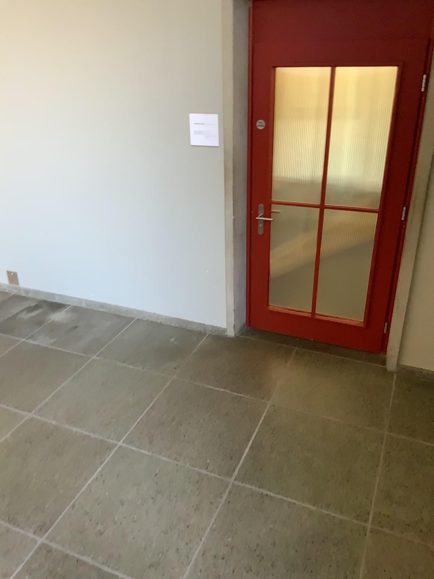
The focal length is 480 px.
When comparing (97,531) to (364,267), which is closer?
(97,531)

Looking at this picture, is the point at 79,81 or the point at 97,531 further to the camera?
the point at 79,81

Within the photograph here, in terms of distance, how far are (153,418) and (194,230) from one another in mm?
1416

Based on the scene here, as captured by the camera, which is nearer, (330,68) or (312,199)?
(330,68)

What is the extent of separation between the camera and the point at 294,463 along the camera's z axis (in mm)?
2691

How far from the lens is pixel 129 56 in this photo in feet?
10.7

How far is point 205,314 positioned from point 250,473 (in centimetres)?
153

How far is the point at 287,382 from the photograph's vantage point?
334cm

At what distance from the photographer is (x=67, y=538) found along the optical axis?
2324mm

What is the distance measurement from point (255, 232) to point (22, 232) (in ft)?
7.30

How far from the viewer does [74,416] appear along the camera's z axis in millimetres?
3084

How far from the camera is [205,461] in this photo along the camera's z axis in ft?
8.95

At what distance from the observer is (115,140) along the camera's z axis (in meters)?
3.58

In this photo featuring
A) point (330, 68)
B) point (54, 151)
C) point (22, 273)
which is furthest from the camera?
point (22, 273)

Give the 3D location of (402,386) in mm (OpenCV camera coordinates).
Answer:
(1265, 703, 3252)

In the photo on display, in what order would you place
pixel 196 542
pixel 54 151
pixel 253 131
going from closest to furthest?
pixel 196 542
pixel 253 131
pixel 54 151

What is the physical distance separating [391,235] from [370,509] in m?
1.70

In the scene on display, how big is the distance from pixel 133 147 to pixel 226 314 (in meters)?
1.46

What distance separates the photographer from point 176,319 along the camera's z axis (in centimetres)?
406

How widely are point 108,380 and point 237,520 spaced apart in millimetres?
1434

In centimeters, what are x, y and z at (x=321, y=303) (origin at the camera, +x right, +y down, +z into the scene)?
(81, 15, 368)

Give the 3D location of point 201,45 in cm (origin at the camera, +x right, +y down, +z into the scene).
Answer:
(-9, -151, 305)

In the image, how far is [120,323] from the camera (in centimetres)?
411
